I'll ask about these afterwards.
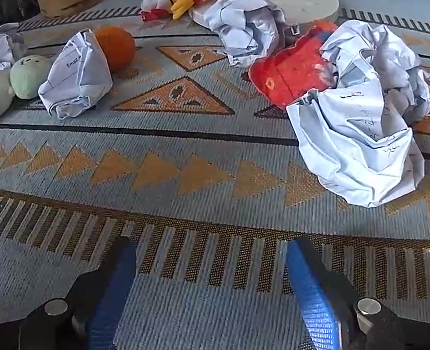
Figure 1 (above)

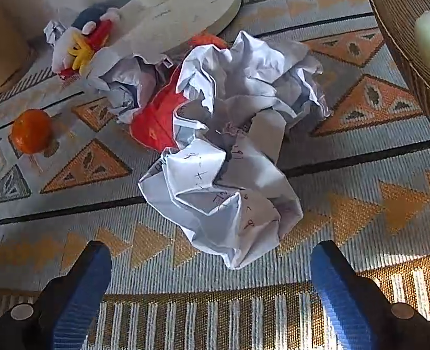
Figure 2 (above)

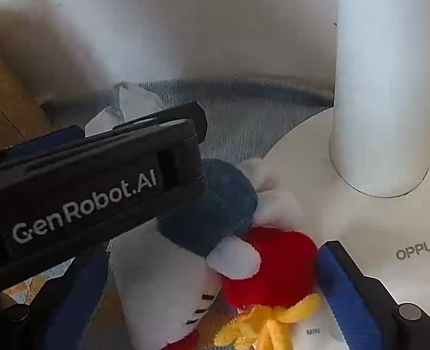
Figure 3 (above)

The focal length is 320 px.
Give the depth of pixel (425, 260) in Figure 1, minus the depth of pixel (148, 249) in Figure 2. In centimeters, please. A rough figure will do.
-4 cm
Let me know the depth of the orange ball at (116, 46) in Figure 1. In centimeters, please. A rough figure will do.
23 cm
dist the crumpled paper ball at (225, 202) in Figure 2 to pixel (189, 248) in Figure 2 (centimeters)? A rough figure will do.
6 cm
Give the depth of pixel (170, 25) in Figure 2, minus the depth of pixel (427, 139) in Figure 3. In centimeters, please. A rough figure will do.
16 cm
